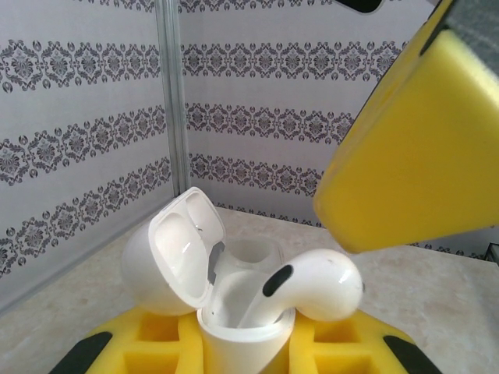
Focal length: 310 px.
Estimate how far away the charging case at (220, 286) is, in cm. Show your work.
Real size ≈ 3.8 cm
Edges: (152, 218), (284, 349)
Size in the image = √((284 − 152)² + (349 − 218)²) = 186 px
Depth = focal length × real size ÷ size in the image = 310 × 3.8 ÷ 186 = 6.3 cm
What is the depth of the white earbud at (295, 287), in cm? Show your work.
Real size ≈ 2.1 cm
Edges: (260, 290), (362, 282)
Size in the image = √((362 − 260)² + (290 − 282)²) = 102 px
Depth = focal length × real size ÷ size in the image = 310 × 2.1 ÷ 102 = 6.4 cm
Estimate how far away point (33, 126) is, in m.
0.482
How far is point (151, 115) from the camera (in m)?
0.729
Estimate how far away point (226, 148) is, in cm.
77.6
